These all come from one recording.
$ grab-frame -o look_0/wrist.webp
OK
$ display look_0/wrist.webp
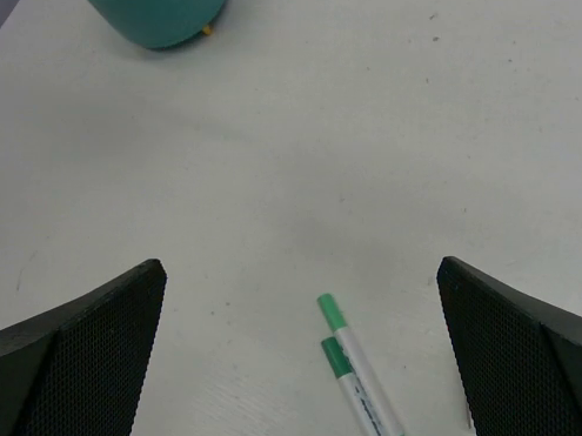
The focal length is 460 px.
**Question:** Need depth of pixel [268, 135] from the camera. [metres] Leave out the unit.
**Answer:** 0.449

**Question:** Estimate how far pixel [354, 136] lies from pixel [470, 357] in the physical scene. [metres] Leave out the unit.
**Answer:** 0.319

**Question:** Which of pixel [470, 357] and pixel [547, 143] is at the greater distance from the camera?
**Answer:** pixel [547, 143]

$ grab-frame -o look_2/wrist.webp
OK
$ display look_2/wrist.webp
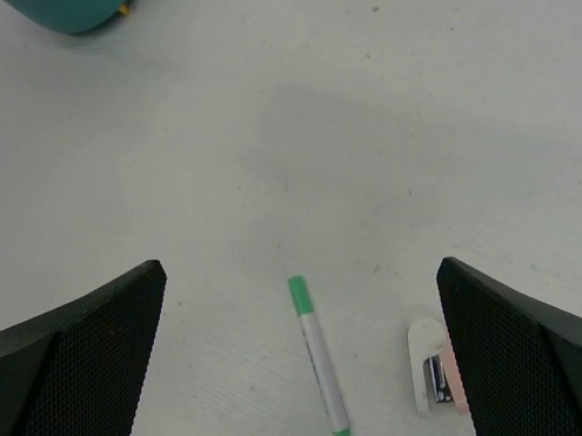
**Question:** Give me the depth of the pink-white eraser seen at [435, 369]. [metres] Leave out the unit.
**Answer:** 0.308

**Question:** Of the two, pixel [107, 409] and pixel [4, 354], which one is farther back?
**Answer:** pixel [107, 409]

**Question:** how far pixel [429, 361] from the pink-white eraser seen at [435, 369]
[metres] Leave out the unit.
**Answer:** 0.006

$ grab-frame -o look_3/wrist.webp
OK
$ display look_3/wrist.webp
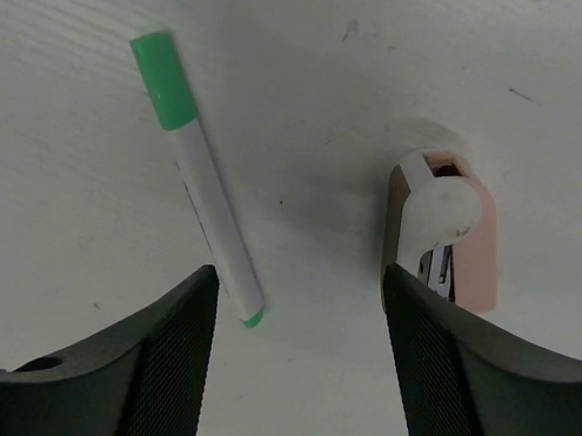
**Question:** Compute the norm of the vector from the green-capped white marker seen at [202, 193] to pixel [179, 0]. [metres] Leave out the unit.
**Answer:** 0.068

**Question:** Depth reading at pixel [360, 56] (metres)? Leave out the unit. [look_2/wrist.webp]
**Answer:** 0.403

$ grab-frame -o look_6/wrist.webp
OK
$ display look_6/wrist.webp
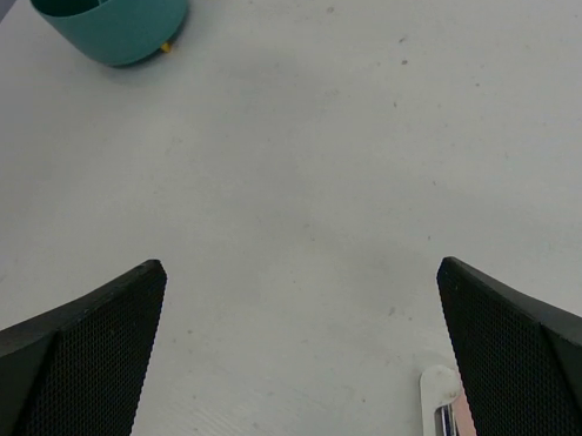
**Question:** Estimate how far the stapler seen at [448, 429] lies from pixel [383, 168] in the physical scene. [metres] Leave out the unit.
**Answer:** 0.207

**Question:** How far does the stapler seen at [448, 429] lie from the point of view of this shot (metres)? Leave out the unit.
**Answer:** 0.296

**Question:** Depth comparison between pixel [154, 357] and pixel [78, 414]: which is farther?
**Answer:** pixel [154, 357]

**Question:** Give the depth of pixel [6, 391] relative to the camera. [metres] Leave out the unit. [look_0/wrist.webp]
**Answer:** 0.075

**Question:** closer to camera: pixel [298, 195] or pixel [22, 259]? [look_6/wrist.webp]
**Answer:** pixel [298, 195]

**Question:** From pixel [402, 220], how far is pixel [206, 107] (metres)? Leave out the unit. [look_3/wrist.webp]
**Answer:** 0.078

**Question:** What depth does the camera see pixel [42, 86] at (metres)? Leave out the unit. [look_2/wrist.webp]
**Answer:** 0.508

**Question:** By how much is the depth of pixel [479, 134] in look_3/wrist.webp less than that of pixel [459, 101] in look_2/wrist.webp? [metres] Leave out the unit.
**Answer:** 0.205

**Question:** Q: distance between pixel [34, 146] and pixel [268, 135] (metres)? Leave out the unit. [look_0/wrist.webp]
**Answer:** 0.287

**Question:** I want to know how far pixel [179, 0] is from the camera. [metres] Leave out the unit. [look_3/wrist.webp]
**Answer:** 0.145

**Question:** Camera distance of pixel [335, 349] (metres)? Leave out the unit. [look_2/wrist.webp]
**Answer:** 0.353

